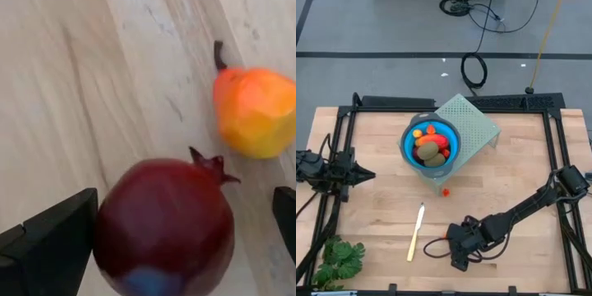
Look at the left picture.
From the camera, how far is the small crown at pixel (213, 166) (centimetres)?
Estimated at 11.5 cm.
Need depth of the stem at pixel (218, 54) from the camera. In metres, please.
0.119 m from the camera.
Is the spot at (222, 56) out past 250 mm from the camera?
No.
